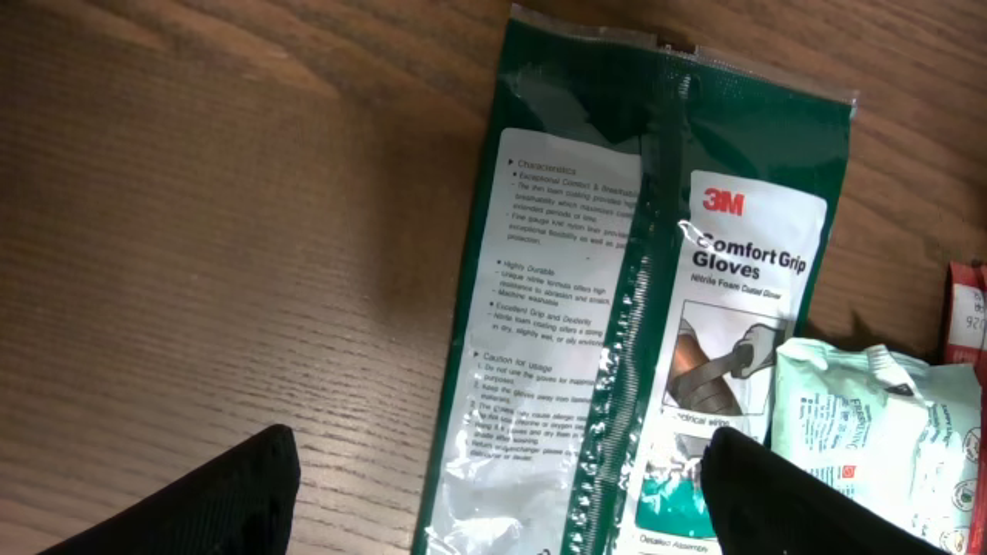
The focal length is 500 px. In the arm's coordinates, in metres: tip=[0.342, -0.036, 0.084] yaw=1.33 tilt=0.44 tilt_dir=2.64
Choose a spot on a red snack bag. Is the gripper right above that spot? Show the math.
Red snack bag: at (964, 346)
Going straight down, the gripper lands at: (465, 365)
Error right in the image ≈ 0.204 m
Error up in the image ≈ 0.004 m
Image right, in the arm's axes = (cos(yaw), sin(yaw)) = (cos(1.33), sin(1.33)) = (0.238, 0.971)
Image up, in the arm's axes = (-sin(yaw), cos(yaw)) = (-0.971, 0.238)
Move = error right * image right + error up * image up = 0.204 * (0.238, 0.971) + 0.004 * (-0.971, 0.238) = (0.045, 0.199) m
Target = tip + move = (0.342, -0.036) + (0.045, 0.199) = (0.387, 0.163) m
Distance to move = sqrt(0.045^2 + 0.199^2) = 0.204 m
Lined up (within 0.02 m)? 0.204 >= 0.02, so no
